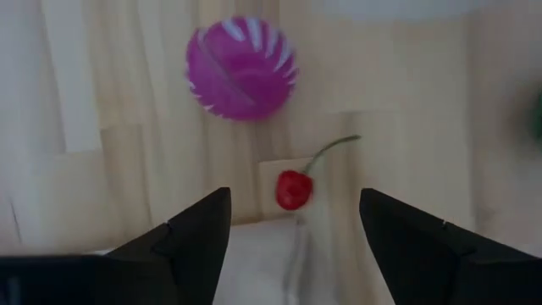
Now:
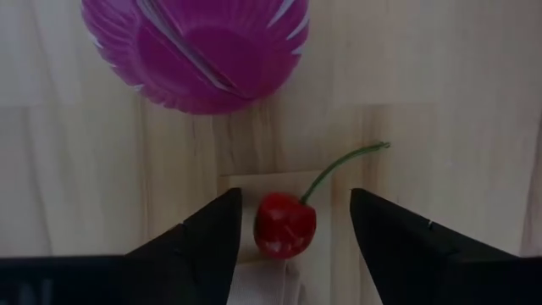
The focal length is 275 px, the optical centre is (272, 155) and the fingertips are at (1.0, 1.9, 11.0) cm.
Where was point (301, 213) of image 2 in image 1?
[304, 180]
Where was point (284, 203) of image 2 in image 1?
[293, 176]
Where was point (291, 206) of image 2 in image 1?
[297, 177]
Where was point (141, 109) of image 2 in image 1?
[205, 121]
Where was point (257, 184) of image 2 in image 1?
[276, 167]
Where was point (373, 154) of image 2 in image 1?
[351, 144]
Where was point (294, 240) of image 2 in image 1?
[300, 197]
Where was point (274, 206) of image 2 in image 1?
[287, 178]
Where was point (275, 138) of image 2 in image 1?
[286, 137]
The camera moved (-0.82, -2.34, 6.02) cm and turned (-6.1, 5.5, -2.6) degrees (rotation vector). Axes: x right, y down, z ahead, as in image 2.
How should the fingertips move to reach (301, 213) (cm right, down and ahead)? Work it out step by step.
In image 1: (304, 180)
Lens distortion: small
Corrected for the turn = (304, 180) rotated by (6.1, -5.5, 2.6) degrees = (277, 151)
Shift in y = 151 - 213 = -62 px
Pixels from centre = 151 - 155 = -4 px
Depth = (focal length * move down - pixels from centre * move ahead) / shift = (275 * (-2.34) - (-4) * 6.02) / (-62) = (-643.5 - (-24.08)) / (-62) = -619.42 / (-62) = 10.0 cm
Right of the camera = (x - centre x) * depth / focal length = (301 - 272) * 10.0 / 275 = 1.1 cm
Down from the camera = (y - centre y) * depth / focal length = (213 - 155) * 10.0 / 275 = 2.1 cm
From the fingertips = (right, down, depth) - fingertips = (1.1, 2.1, 10.0) - (1.0, 1.9, 11.0) = (0.1, 0.2, -1.0) cm
Between the fingers? yes
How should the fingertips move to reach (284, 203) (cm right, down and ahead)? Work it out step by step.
In image 1: (293, 176)
Lens distortion: small
Corrected for the turn = (293, 176) rotated by (6.1, -5.5, 2.6) degrees = (266, 147)
Shift in y = 147 - 203 = -56 px
Pixels from centre = 147 - 155 = -8 px
Depth = (focal length * move down - pixels from centre * move ahead) / shift = (275 * (-2.34) - (-8) * 6.02) / (-56) = (-643.5 - (-48.16)) / (-56) = -595.34 / (-56) = 10.6 cm
Right of the camera = (x - centre x) * depth / focal length = (284 - 272) * 10.6 / 275 = 0.5 cm
Down from the camera = (y - centre y) * depth / focal length = (203 - 155) * 10.6 / 275 = 1.9 cm
From the fingertips = (right, down, depth) - fingertips = (0.5, 1.9, 10.6) - (1.0, 1.9, 11.0) = (-0.5, 0.0, -0.4) cm
Between the fingers? yes
